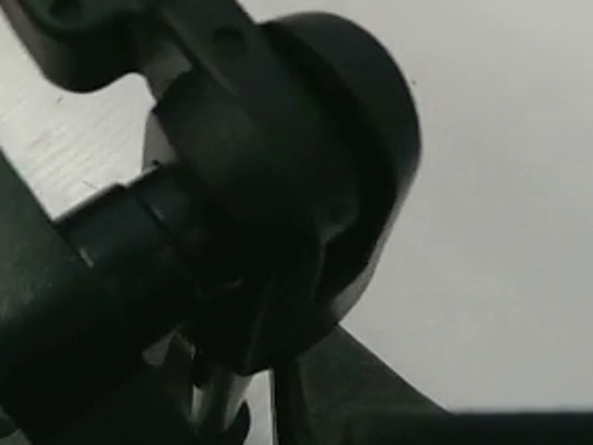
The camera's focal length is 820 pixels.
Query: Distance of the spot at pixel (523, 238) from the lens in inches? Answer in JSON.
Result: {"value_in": 15}
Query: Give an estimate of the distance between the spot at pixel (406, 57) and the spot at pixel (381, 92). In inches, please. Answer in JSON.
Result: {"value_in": 13}
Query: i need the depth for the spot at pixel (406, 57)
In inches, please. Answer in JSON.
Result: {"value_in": 16}
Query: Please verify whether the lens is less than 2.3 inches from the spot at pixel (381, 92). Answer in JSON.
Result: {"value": false}
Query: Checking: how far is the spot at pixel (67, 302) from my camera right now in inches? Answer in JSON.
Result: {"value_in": 3}
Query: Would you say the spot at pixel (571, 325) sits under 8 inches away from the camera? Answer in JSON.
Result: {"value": false}
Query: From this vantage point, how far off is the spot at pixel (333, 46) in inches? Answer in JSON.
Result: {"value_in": 4}
